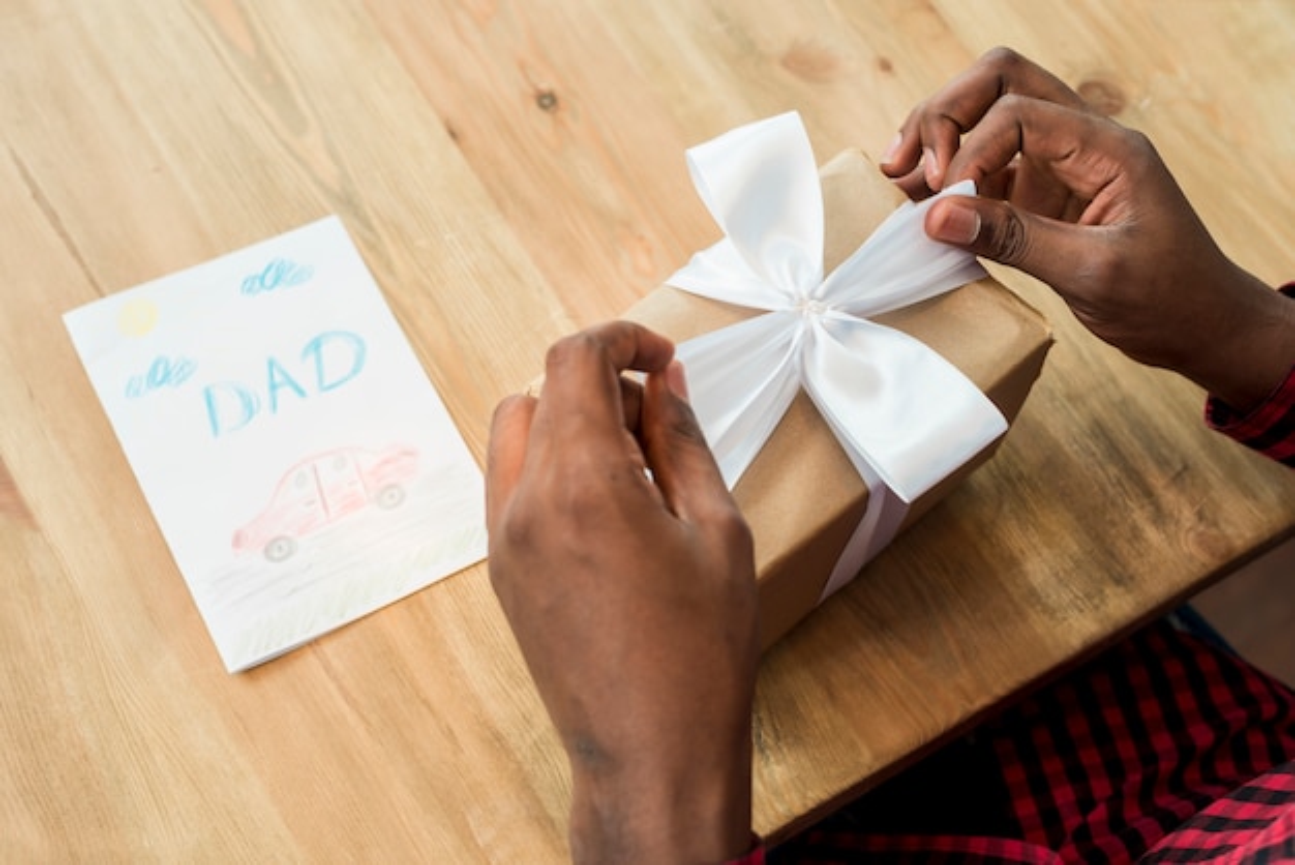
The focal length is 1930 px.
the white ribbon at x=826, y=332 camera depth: 84.0 centimetres
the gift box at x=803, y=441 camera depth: 82.7 centimetres
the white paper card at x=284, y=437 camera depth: 93.5 centimetres
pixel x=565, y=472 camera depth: 75.3 centimetres
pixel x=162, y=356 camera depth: 95.3 centimetres
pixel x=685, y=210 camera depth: 100.1 centimetres
